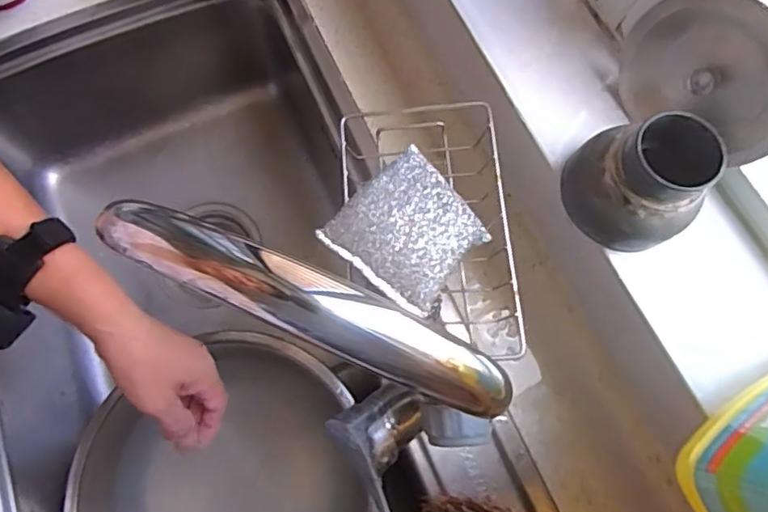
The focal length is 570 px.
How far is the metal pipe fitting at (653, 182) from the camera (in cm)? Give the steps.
Edges: (561, 170), (725, 169)
True size ≈ 10.5 cm
Apparent size = √((725 − 561)² + (170 − 169)²) = 164 px
Distance = focal length × true size ÷ apparent size = 570 × 10.5 ÷ 164 = 36.5 cm
